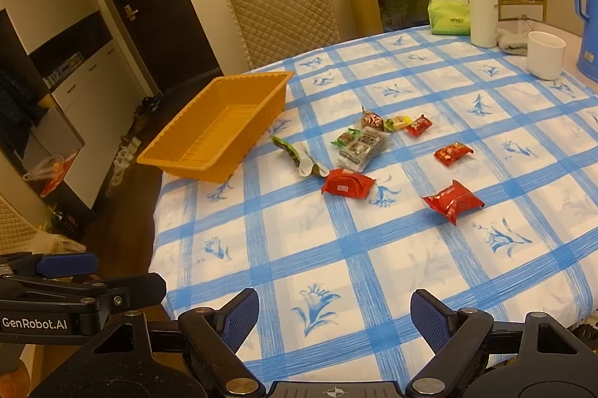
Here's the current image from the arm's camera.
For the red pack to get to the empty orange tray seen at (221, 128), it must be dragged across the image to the left.
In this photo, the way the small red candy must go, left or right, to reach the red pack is left.
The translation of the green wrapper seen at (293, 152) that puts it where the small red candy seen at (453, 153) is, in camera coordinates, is 220 mm right, 9 mm down and 54 mm back.
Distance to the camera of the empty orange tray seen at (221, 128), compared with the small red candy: farther.
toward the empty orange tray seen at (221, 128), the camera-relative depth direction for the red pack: farther
